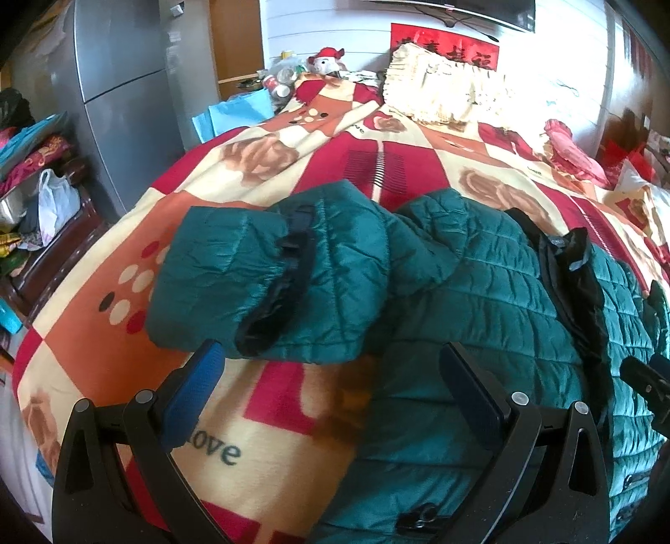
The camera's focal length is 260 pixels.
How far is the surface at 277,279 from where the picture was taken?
Estimated at 0.171 m.
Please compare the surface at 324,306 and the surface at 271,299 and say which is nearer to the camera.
the surface at 271,299
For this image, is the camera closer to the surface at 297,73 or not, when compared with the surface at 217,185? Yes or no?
No
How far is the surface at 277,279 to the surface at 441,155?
Somewhere around 0.486 m.
